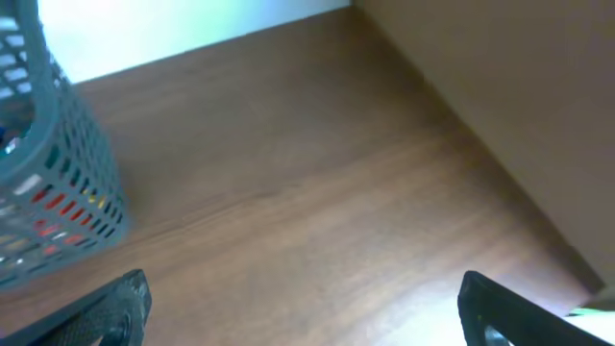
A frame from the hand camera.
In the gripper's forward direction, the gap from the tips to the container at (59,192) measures 8.4 in.
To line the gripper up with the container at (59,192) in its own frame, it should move 10.3 in left and 3.3 in down.
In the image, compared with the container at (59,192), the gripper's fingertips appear lower.
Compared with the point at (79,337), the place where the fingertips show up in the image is higher.
